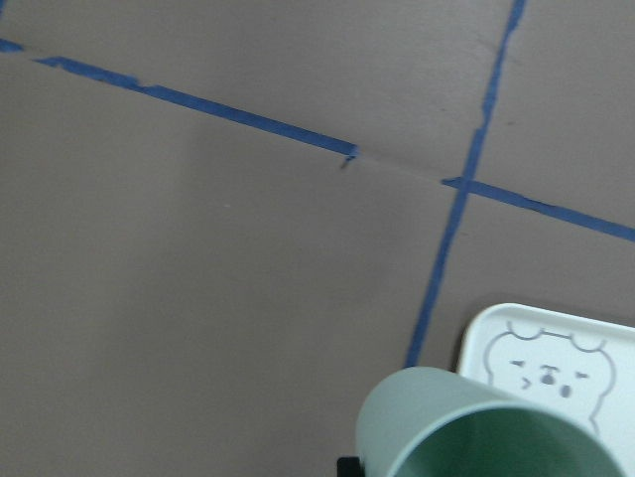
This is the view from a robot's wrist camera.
I'd like the distance from the camera to the spot at column 46, row 57. A rough figure will do. Spell it out.
Three hundred sixty millimetres
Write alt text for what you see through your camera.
A pale green, open-topped cup-like object in front of a white tray with a cartoon animal face, on a grey-brown surface marked with blue tape.
How far back from the lens is the spot at column 253, row 234? A rough figure will do. Spell it out.
Three hundred fifty-six millimetres
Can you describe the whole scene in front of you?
I'm looking down at a plain grey-brown surface with strips of blue tape running across it. Near the bottom right there is a pale green, hollow, cup-like object, partly covering a white tray with a cartoon animal face outlined on it. The rest of the surface is mostly empty.
Estimate the camera's range to the tray at column 555, row 358. A rough figure will do. Spell it out.
Three hundred fifty-four millimetres
In this photo, does the spot at column 594, row 246 lie less than 500 millimetres from the point the shot was taken from?
Yes
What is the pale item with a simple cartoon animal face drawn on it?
It looks like a white tray or plate with rounded corners.
